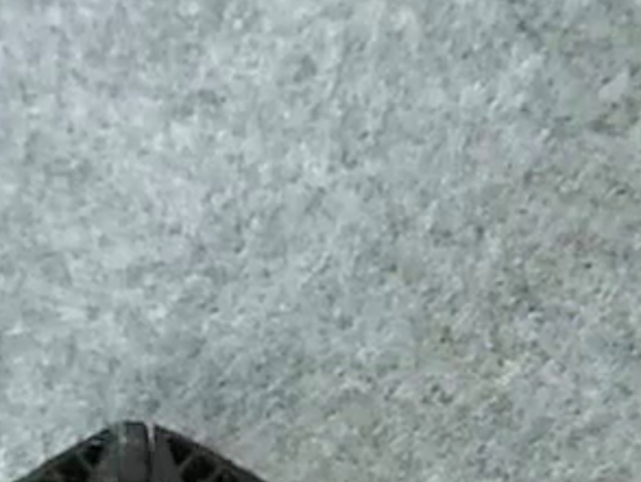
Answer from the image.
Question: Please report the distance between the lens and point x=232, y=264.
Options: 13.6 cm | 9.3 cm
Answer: 13.6 cm

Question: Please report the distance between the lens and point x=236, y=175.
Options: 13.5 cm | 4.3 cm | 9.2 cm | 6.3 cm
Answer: 13.5 cm

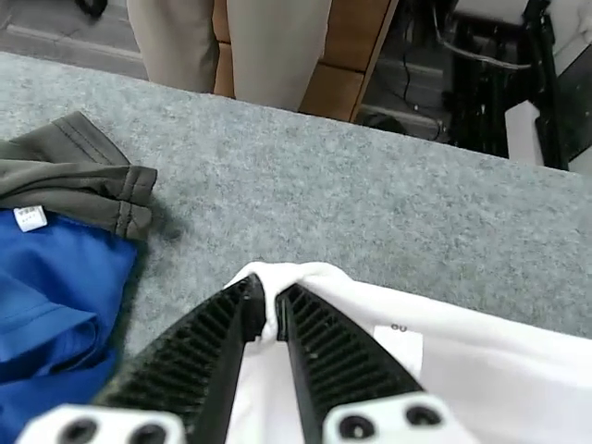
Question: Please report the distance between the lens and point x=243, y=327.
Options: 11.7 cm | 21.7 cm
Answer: 11.7 cm

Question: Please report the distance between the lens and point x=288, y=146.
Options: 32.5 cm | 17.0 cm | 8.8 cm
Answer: 32.5 cm

